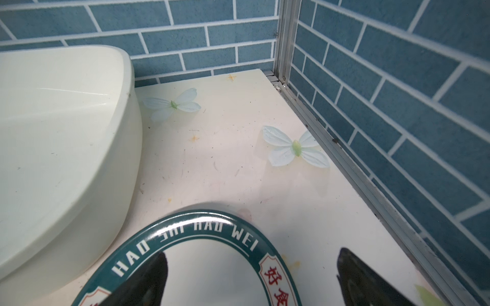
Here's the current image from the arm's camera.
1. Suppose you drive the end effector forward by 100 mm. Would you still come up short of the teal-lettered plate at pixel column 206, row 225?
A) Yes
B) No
B
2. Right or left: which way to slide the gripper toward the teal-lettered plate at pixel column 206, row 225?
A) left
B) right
A
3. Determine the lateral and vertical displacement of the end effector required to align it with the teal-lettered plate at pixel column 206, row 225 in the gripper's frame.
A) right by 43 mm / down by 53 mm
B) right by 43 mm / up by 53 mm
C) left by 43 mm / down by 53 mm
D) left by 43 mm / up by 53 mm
C
